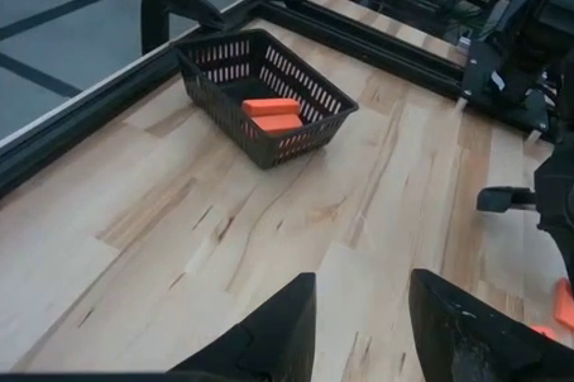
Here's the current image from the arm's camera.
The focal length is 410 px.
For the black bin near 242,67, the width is 16.2 centimetres.
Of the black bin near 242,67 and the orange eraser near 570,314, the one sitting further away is the black bin.
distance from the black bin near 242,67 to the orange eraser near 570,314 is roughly 40.9 centimetres
